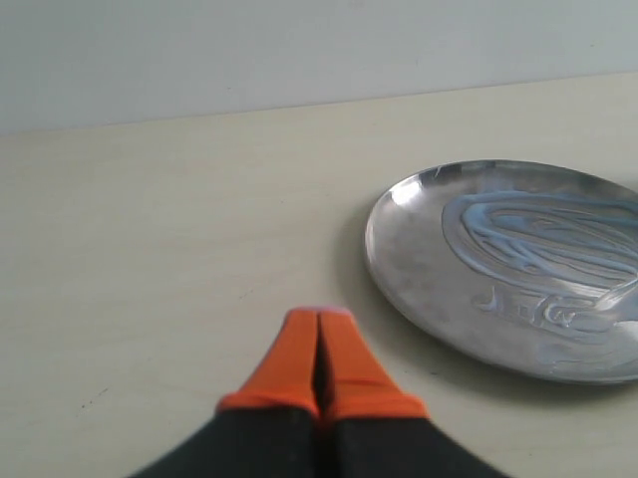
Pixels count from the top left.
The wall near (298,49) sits 61.2 cm from the camera.
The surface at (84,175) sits 52.7 cm from the camera.
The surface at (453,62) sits 65.4 cm from the camera.
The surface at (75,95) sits 60.3 cm from the camera.
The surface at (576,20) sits 64.3 cm from the camera.
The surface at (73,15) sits 55.0 cm from the camera.
